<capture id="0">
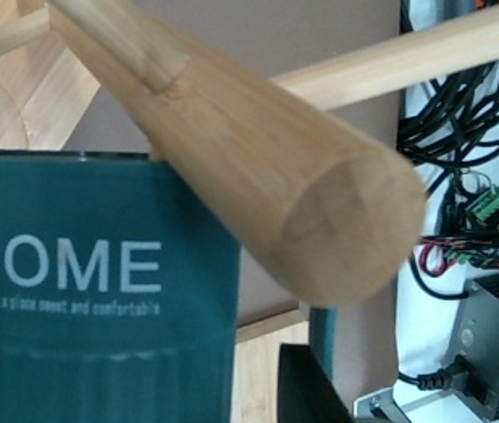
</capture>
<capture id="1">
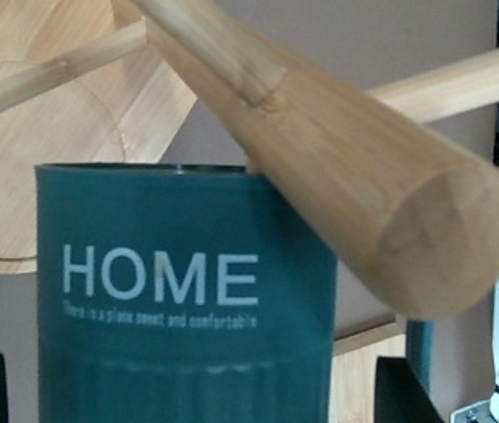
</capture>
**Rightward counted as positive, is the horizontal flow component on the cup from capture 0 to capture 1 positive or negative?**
Positive

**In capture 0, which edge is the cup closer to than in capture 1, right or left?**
Left

